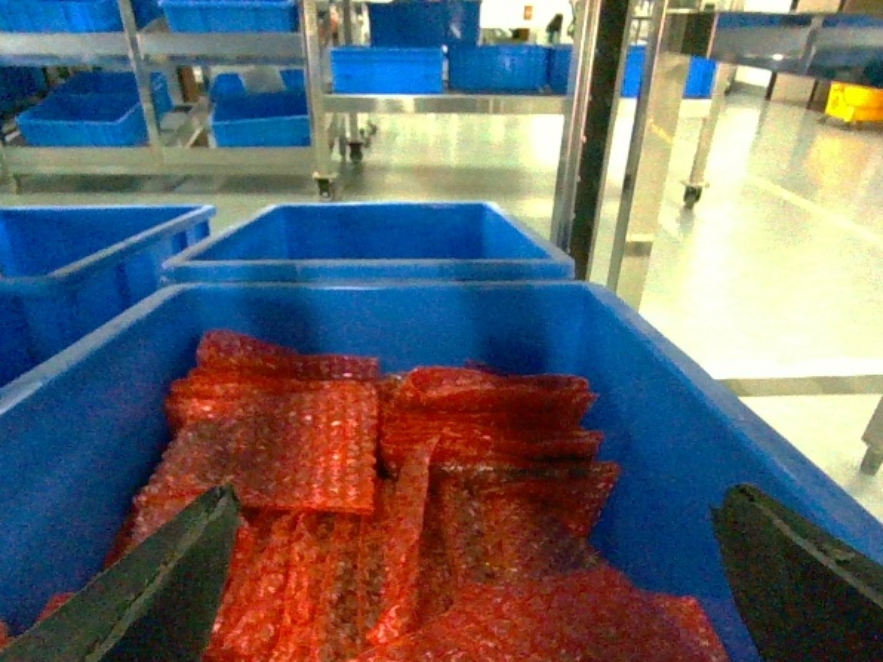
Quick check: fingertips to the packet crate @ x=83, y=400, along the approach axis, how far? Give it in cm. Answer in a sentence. Measured along the approach axis, the fingertips are short of the packet crate @ x=83, y=400 by 19 cm.
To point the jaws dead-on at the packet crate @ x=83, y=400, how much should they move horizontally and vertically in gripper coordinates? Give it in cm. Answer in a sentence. The sideways and vertical offset from the gripper's axis to the packet crate @ x=83, y=400 is 19 cm left and 11 cm down.
